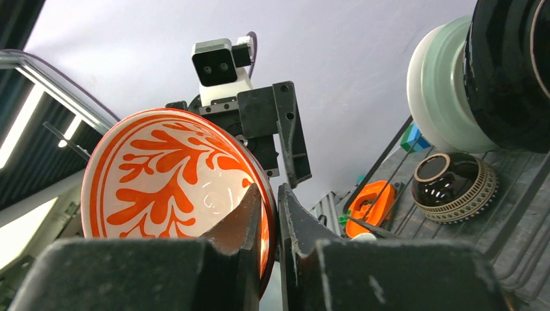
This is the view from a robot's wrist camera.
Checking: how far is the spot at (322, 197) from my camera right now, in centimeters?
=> roughly 85 centimeters
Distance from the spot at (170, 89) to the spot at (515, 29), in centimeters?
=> roughly 72 centimeters
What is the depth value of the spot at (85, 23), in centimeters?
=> roughly 71 centimeters
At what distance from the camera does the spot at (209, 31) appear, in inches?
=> roughly 28 inches
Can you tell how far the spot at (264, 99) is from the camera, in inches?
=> roughly 11 inches
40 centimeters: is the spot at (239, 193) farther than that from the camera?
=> no
